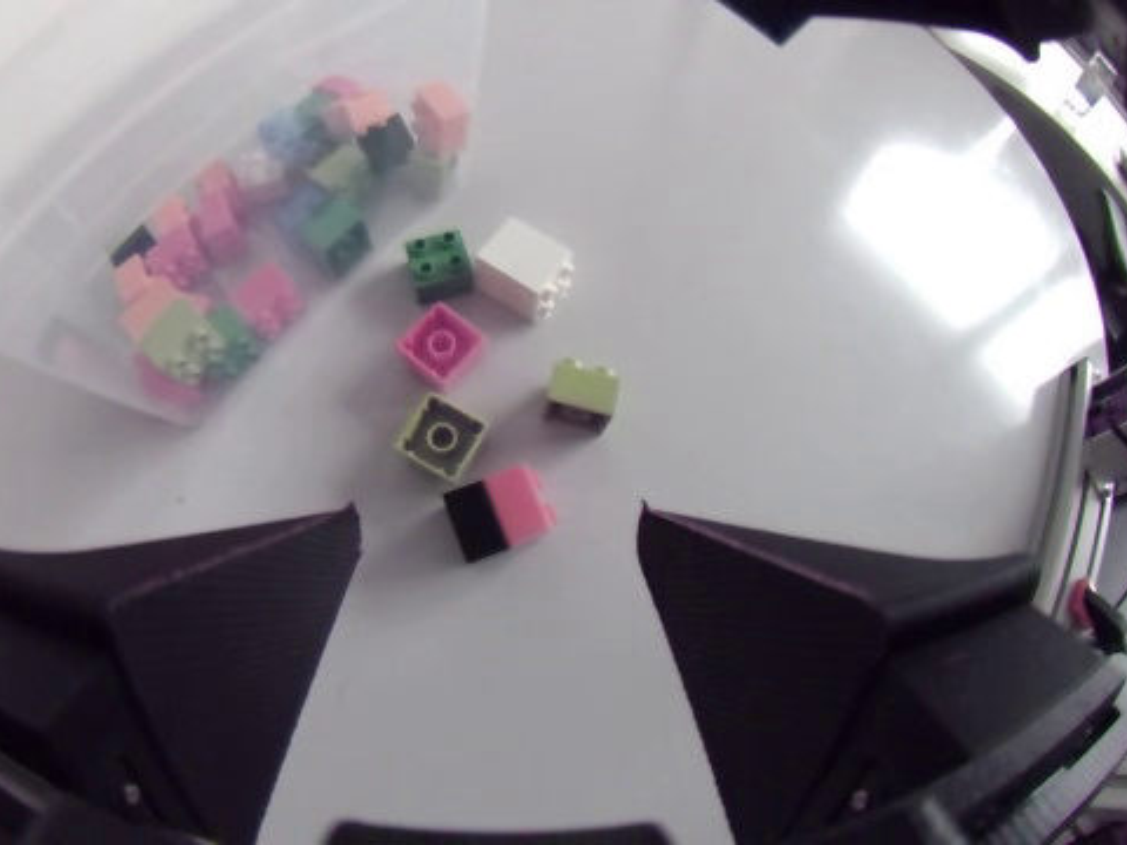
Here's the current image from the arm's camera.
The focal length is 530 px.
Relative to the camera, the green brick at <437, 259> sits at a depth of 276 mm.
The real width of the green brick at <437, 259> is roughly 31 mm.
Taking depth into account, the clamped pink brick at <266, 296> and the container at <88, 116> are 427 mm apart.
